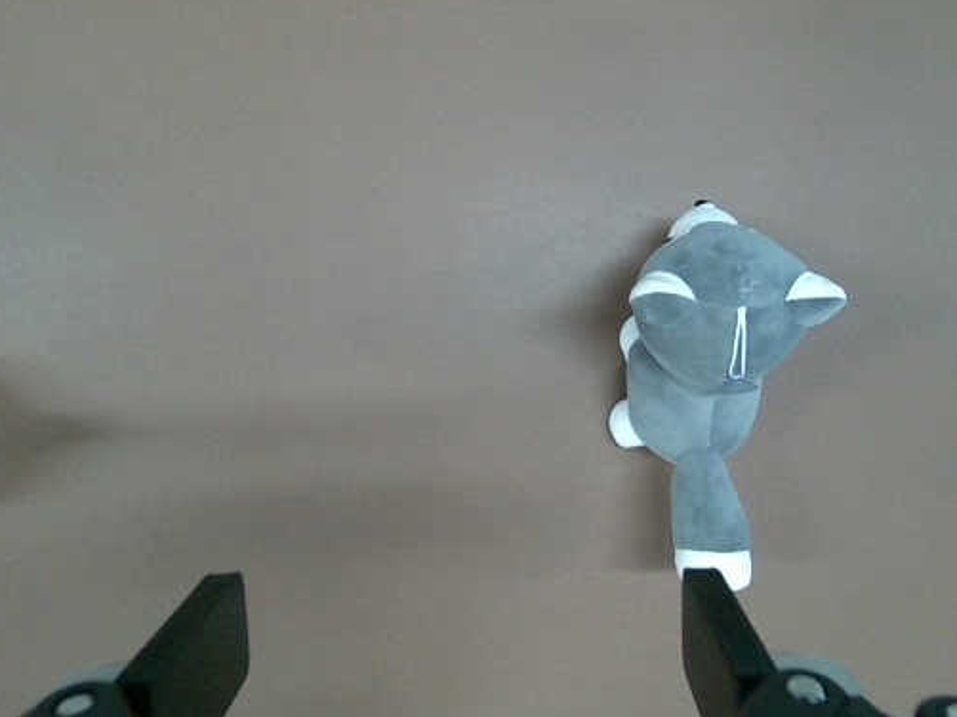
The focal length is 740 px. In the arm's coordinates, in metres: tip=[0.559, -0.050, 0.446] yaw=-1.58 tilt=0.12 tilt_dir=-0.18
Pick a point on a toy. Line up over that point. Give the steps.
Toy: pixel (723, 300)
Where the gripper would land: (485, 385)
Gap right in the picture ≈ 0.153 m
Gap up in the picture ≈ 0.066 m
Picture right, in the arm's axes = (cos(yaw), sin(yaw)) = (cos(-1.58), sin(-1.58)) = (-0.009, -1.000)
Picture up, in the arm's axes = (-sin(yaw), cos(yaw)) = (1.000, -0.009)
Move = gap right × picture right + gap up × picture up = 0.153 × (-0.009, -1.000) + 0.066 × (1.000, -0.009) = (0.065, -0.154) m
Goal = tip + move = (0.559, -0.050) + (0.065, -0.154) = (0.624, -0.204) m
Length of the move = √(0.065² + (-0.154)²) = 0.167 m
Lined up before the move (within 0.02 m)? 0.167 ≥ 0.02, so no
